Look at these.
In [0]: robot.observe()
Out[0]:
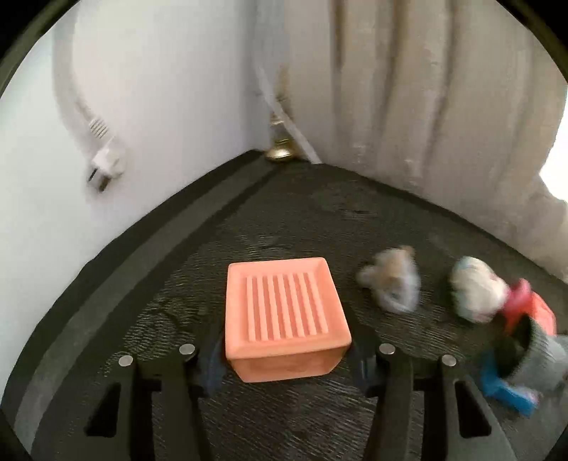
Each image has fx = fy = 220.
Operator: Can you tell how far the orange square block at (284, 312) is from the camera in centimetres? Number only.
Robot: 9
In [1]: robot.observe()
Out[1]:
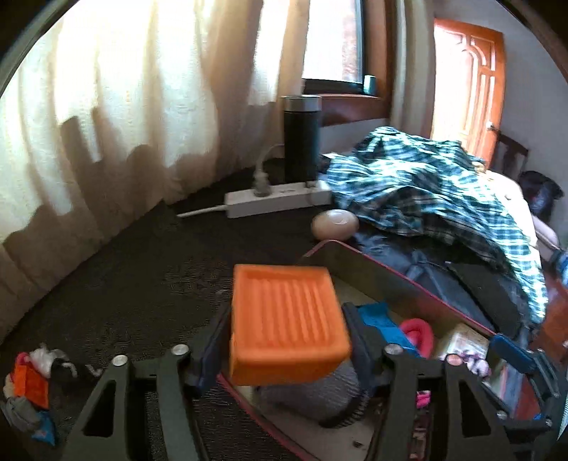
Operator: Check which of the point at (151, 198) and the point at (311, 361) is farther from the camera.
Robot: point at (151, 198)
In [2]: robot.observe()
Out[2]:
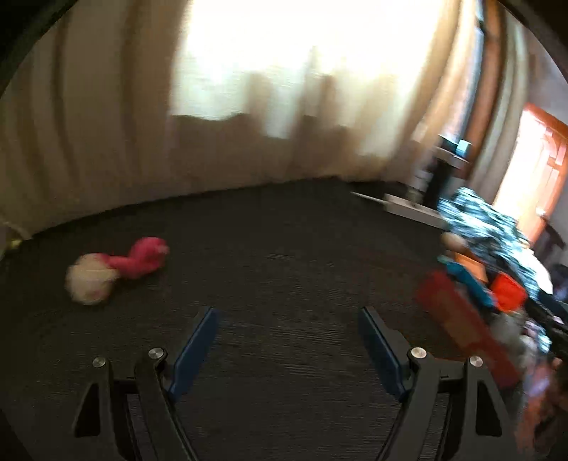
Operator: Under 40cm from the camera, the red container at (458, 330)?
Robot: Yep.
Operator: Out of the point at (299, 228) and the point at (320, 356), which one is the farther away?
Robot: point at (299, 228)
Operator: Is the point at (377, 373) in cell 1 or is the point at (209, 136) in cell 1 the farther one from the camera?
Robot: point at (209, 136) in cell 1
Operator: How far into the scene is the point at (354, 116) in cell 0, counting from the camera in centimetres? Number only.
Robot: 27
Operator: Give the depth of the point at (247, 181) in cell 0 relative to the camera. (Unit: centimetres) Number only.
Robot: 31
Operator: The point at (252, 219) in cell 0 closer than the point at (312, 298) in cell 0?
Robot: Nope.
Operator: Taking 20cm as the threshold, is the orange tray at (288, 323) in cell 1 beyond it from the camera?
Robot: Nope.
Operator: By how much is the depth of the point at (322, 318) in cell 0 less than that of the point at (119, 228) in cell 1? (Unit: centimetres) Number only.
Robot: 25
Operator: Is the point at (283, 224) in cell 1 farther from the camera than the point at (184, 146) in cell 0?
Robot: Yep.
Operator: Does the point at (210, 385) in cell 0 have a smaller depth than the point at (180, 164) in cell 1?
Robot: Yep.
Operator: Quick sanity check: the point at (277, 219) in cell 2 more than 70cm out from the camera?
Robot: Nope.
